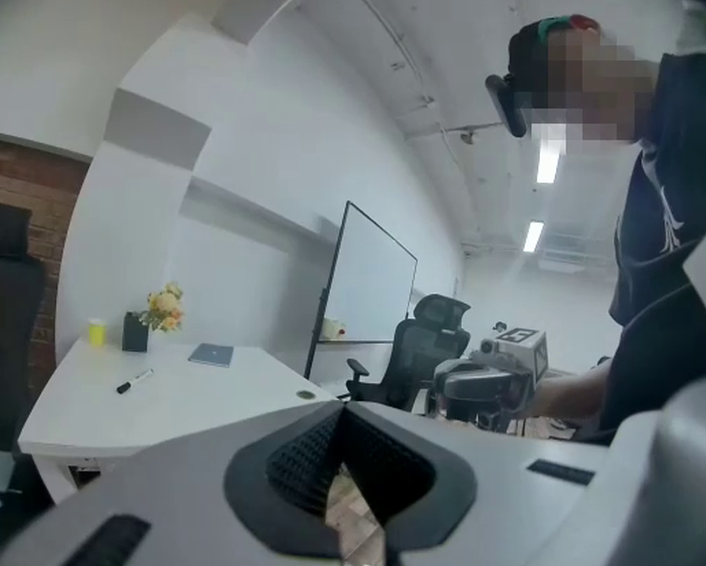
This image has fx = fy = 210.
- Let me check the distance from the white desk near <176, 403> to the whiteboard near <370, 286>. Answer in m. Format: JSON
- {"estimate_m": 1.399}
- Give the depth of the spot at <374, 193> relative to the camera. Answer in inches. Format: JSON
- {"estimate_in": 71.7}
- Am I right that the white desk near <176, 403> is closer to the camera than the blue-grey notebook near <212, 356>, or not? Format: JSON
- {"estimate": true}
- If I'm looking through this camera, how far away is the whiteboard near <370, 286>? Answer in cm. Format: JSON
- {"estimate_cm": 160.7}
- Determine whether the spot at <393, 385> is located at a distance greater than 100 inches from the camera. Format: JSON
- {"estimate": false}
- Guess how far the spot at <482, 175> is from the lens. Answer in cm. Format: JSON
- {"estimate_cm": 283.2}
